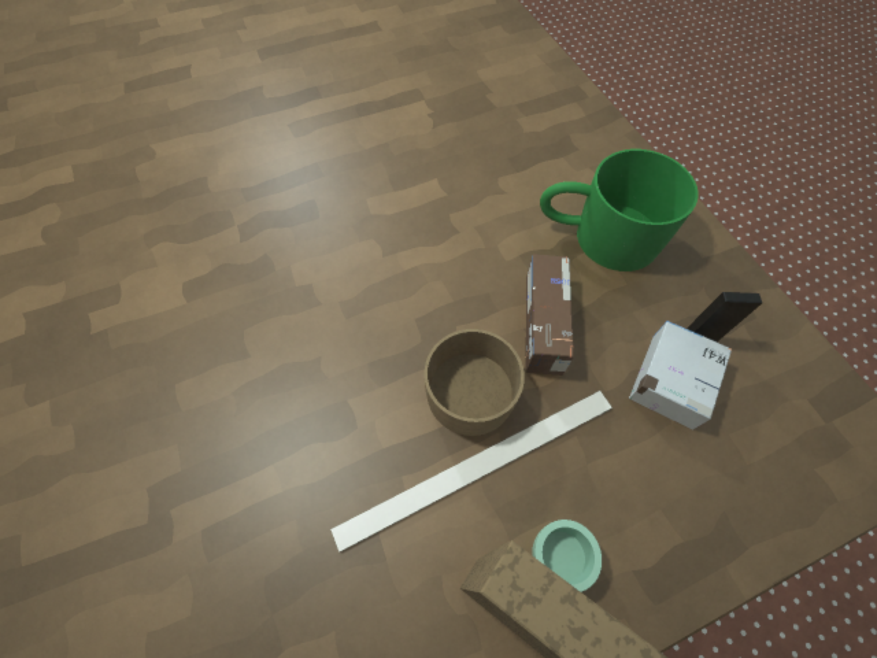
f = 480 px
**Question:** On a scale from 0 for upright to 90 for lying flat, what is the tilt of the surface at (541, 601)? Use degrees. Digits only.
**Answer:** 90

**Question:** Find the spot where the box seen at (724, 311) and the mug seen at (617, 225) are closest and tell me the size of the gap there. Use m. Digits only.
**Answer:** 0.070

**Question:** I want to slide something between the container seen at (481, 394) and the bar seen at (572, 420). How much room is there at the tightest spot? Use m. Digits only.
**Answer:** 0.011

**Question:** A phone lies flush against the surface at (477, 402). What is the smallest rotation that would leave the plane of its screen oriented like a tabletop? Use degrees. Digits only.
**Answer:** 0

